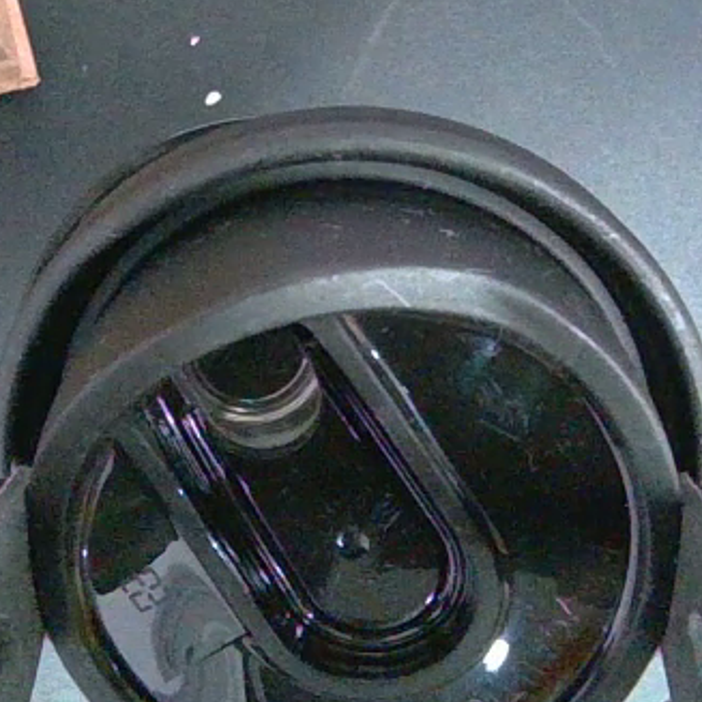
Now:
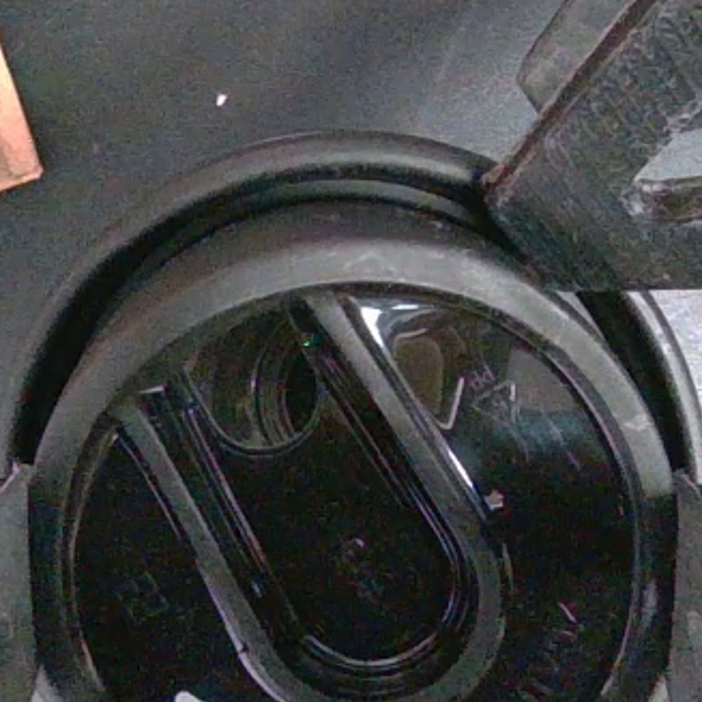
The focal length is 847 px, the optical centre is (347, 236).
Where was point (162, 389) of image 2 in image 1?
moved
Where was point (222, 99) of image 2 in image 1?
[195, 40]
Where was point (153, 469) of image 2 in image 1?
moved
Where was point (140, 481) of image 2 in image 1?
moved
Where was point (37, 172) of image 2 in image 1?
[34, 80]
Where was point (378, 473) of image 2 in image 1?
moved
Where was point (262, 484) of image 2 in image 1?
moved
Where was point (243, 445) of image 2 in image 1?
moved
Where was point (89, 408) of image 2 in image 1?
moved
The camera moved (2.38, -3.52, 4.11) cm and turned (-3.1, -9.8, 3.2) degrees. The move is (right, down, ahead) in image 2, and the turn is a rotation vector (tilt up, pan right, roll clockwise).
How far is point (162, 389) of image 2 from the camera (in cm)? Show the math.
Same point in image 1: it moved, so can't triangulate
Depth ~ 8.8 cm
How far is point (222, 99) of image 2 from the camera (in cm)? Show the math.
Same point in image 1: (195, 40)
Lens distortion: small
With the camera's turn undone = (195, 40) rotated by (3.1, 9.8, -3.2) degrees = (328, 0)
Disparity in x = 328 - 222 = 106 px
Pixels from centre = 328 - 347 = -19 px
Depth = (focal length * move right - pixels from centre * move ahead) / disparity = (847 * 2.38 - (-19) * 4.11) / 106 = (2015.86 - (-78.09)) / 106 = 2093.95 / 106 = 19.8 cm
